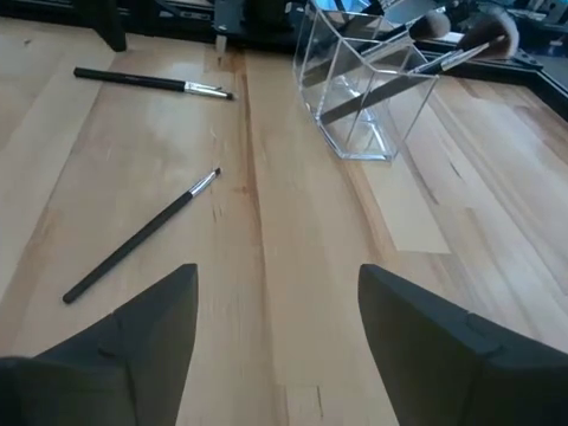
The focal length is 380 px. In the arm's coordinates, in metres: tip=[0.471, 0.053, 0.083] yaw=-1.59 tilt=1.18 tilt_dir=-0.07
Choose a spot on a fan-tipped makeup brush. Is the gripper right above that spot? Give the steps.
Fan-tipped makeup brush: at (489, 42)
Where the gripper would land: (238, 406)
Error right in the image ~ 0.149 m
Error up in the image ~ 0.197 m
Image right, in the arm's axes = (cos(yaw), sin(yaw)) = (cos(-1.59), sin(-1.59)) = (-0.019, -1.000)
Image up, in the arm's axes = (-sin(yaw), cos(yaw)) = (1.000, -0.019)
Move = error right * image right + error up * image up = 0.149 * (-0.019, -1.000) + 0.197 * (1.000, -0.019) = (0.194, -0.153) m
New position = tip + move = (0.471, 0.053) + (0.194, -0.153) = (0.665, -0.100) m
Distance to move = sqrt(0.194**2 + (-0.153)**2) = 0.247 m
Lined up (within 0.02 m)? 0.247 >= 0.02, so no
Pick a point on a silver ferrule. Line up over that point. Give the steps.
Silver ferrule: at (202, 184)
Where the gripper would land: (238, 406)
Error right in the image ~ -0.029 m
Error up in the image ~ 0.147 m
Image right, in the arm's axes = (cos(yaw), sin(yaw)) = (cos(-1.59), sin(-1.59)) = (-0.019, -1.000)
Image up, in the arm's axes = (-sin(yaw), cos(yaw)) = (1.000, -0.019)
Move = error right * image right + error up * image up = -0.029 * (-0.019, -1.000) + 0.147 * (1.000, -0.019) = (0.148, 0.026) m
New position = tip + move = (0.471, 0.053) + (0.148, 0.026) = (0.619, 0.079) m
Distance to move = sqrt(0.148**2 + 0.026**2) = 0.150 m
Already lined up (within 0.02 m)? 0.150 >= 0.02, so no
